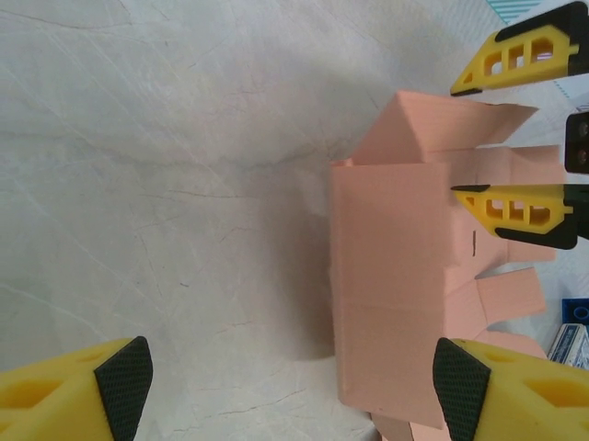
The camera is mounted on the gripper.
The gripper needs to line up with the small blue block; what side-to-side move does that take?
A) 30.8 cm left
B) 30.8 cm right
B

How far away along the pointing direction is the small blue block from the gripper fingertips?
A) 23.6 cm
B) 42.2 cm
A

